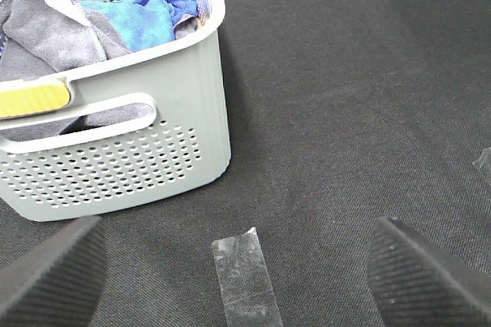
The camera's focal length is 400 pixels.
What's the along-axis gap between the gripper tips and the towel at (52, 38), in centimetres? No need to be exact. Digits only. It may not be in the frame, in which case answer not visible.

32

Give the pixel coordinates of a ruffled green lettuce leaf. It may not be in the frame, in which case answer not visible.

not visible

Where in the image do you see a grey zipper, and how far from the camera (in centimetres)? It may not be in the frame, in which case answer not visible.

not visible

